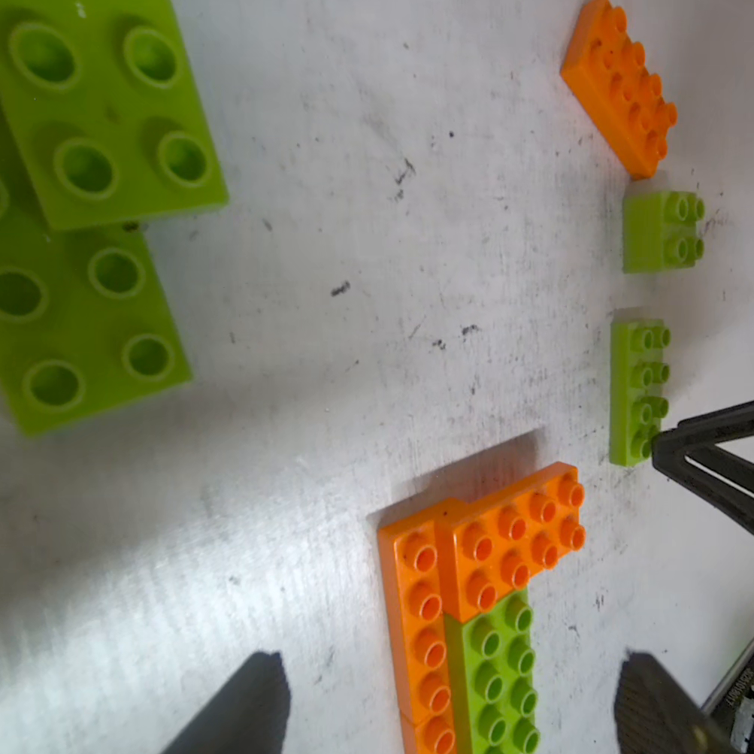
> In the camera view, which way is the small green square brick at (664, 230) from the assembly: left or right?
Right.
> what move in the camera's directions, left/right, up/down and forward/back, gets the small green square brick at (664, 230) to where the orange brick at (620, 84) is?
Left by 26 mm, up by 46 mm, back by 22 mm.
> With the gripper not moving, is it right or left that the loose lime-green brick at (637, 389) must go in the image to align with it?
Left.
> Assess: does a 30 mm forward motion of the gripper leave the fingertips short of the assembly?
Yes.
